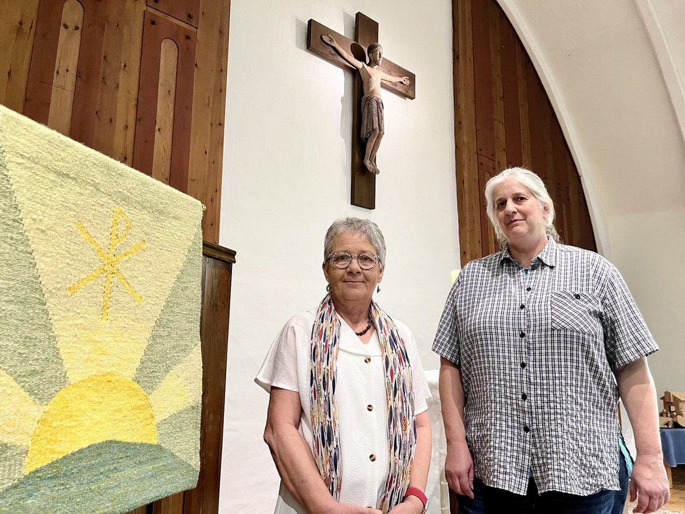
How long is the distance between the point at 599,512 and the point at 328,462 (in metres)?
0.68

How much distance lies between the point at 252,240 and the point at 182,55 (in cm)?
104

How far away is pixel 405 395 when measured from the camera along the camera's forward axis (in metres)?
1.44

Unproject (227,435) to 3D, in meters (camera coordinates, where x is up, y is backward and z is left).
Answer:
(-0.87, -2.77, 0.56)

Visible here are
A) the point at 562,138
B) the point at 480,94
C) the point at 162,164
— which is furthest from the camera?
the point at 562,138

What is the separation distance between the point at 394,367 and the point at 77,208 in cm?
89

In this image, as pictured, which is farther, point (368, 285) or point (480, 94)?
point (480, 94)

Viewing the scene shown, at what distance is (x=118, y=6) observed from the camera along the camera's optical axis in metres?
2.78

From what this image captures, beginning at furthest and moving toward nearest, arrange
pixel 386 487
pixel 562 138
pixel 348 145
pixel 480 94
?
pixel 562 138 > pixel 480 94 > pixel 348 145 > pixel 386 487

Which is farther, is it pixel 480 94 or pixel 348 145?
pixel 480 94

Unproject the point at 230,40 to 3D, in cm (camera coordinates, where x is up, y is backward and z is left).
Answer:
(123, -320, 63)

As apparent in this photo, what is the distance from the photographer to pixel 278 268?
10.4 ft

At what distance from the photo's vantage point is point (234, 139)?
10.2ft

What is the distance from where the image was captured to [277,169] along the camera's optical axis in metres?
3.28

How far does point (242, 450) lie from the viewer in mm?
2806

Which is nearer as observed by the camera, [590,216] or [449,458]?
[449,458]

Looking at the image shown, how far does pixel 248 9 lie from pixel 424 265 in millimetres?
2006

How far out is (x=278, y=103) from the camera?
336cm

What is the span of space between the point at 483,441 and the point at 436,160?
10.1ft

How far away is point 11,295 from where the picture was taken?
28.2 inches

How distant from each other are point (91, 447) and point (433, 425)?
5.29ft

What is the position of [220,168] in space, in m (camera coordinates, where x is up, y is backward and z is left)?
(0.47, -2.98, 0.64)

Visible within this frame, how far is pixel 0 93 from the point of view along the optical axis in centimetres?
230
